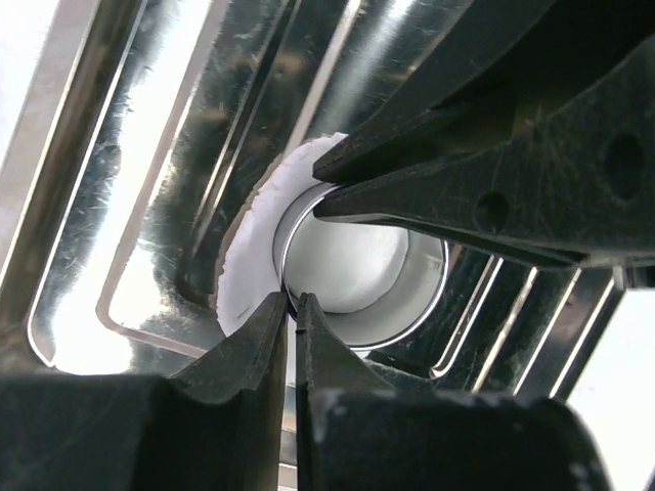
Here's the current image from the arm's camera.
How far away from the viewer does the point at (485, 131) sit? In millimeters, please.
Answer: Approximately 106 mm.
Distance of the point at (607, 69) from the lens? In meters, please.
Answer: Approximately 0.082 m.
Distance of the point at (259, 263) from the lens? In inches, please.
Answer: Approximately 6.4 in.
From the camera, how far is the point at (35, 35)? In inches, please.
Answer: Approximately 5.3 in.
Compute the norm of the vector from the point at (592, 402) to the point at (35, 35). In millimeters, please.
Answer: Approximately 297 mm.
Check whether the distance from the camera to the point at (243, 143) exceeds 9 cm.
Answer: Yes.
